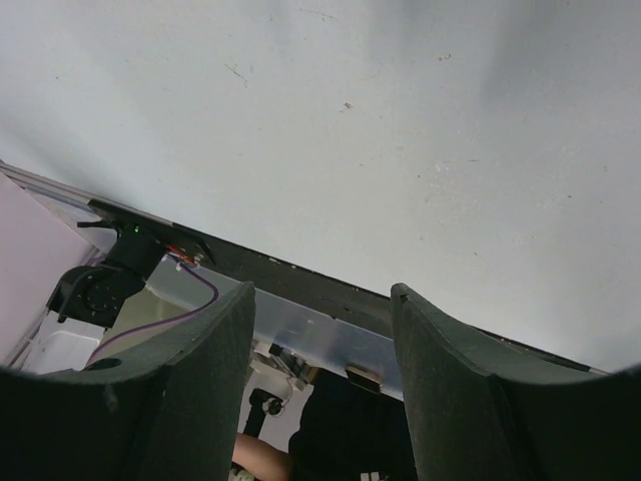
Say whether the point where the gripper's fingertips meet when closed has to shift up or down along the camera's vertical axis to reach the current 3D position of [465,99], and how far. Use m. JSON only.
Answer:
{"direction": "up", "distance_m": 0.083}

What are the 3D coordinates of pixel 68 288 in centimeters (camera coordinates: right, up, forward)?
(-30.8, -5.4, 46.5)

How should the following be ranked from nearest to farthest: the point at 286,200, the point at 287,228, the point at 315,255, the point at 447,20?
1. the point at 447,20
2. the point at 286,200
3. the point at 287,228
4. the point at 315,255

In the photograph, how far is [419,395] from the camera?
0.344 ft

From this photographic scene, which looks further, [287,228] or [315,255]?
[315,255]

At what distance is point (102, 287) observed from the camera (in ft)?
1.594

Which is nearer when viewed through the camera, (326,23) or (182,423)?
(182,423)

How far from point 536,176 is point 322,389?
1047 millimetres

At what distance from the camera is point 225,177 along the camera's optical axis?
13.38 inches

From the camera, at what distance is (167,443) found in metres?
0.069

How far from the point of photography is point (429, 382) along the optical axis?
0.094 metres

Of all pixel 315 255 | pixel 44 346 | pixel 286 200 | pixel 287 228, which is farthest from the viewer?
pixel 44 346

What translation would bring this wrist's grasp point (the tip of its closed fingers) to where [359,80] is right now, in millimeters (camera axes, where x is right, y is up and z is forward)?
(18, 98, 47)

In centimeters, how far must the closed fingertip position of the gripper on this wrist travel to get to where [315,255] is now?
25.3

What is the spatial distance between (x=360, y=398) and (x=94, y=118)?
0.954m

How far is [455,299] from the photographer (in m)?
0.355

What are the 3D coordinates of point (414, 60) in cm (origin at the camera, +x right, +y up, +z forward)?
(4.0, 8.2, 17.5)

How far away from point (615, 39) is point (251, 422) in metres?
1.203

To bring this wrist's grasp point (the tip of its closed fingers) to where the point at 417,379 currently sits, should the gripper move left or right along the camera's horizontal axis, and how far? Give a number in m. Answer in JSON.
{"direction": "right", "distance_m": 0.027}

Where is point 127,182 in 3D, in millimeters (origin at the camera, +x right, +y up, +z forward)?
(-227, 69, 448)

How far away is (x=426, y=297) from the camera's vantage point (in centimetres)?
37.9

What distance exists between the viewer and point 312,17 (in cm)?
17.7

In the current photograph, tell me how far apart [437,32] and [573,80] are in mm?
57

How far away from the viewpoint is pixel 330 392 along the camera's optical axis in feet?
3.651

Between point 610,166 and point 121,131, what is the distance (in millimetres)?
361

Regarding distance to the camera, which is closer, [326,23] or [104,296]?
[326,23]

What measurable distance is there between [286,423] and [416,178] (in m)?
1.316
